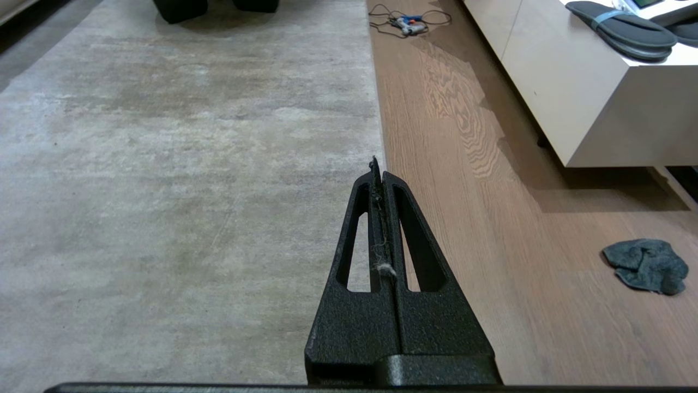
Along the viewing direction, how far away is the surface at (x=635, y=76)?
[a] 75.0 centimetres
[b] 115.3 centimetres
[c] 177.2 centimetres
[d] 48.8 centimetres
a
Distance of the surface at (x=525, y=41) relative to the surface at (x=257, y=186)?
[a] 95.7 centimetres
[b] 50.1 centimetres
a
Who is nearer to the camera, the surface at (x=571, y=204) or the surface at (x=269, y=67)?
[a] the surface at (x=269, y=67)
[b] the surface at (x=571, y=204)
b
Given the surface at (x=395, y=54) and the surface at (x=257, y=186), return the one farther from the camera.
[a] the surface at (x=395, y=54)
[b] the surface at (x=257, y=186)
a
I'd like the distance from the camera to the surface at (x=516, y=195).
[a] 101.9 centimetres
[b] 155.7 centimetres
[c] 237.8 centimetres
a
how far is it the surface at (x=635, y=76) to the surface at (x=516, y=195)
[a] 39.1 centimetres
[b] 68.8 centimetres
a
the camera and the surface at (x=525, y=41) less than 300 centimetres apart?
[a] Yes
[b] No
a
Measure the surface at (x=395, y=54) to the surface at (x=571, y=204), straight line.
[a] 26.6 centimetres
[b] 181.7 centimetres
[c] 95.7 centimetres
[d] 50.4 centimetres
c
